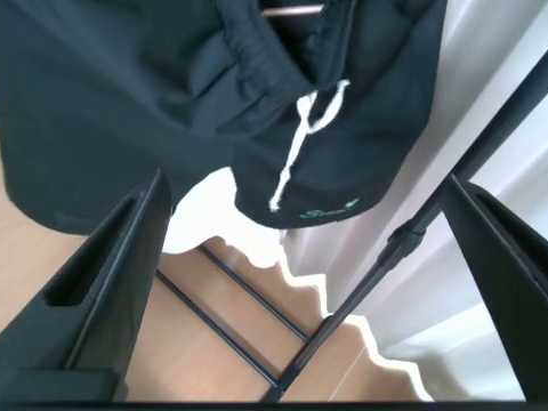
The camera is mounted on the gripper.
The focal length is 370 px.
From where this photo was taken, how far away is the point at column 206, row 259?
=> approximately 1.273 m
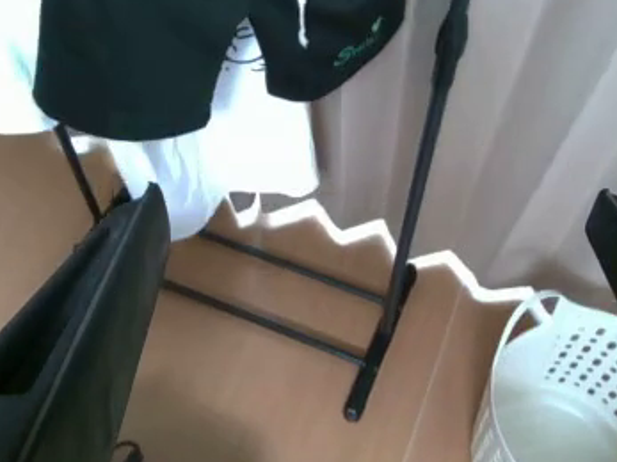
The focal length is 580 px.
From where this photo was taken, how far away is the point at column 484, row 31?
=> approximately 0.850 m
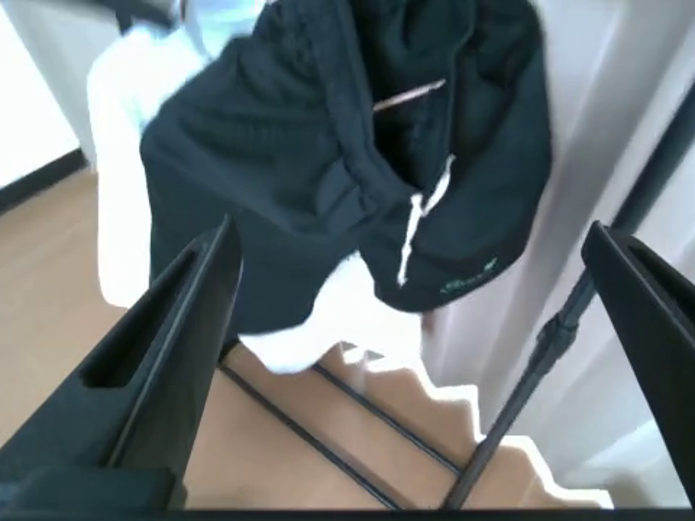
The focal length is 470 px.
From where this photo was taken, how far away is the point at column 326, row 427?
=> approximately 1.228 m
